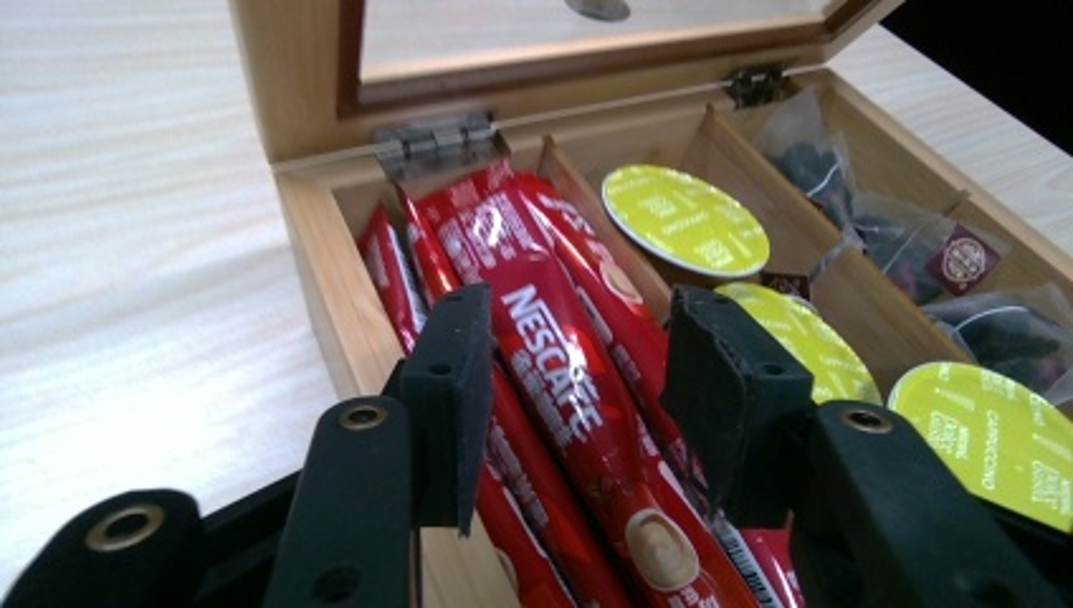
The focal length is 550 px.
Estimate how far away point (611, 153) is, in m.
0.19
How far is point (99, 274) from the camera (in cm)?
20.1
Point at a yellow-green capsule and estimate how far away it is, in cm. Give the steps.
Position in the image: (684, 219)
Edges: (603, 180), (769, 263)
Apparent span = √((769 − 603)² + (263 − 180)²) = 186 px
Physical span ≈ 5.4 cm
Distance = focal length × physical span / apparent span = 550 × 5.4 / 186 = 16.0 cm
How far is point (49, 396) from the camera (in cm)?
17.3
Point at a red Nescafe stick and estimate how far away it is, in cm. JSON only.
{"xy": [570, 391], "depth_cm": 11.5}
